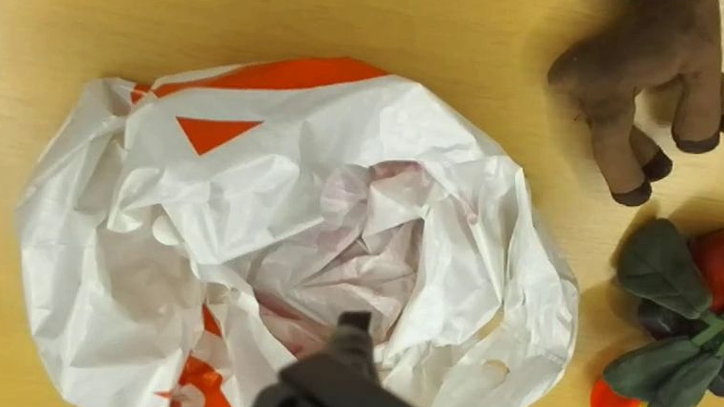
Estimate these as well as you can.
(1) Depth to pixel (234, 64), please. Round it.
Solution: Estimated at 51 cm.
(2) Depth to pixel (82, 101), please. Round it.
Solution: Estimated at 49 cm.
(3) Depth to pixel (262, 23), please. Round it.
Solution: Estimated at 49 cm.
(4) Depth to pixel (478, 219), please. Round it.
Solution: Estimated at 47 cm.
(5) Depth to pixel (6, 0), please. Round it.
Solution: Estimated at 50 cm.
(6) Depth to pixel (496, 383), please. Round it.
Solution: Estimated at 50 cm.
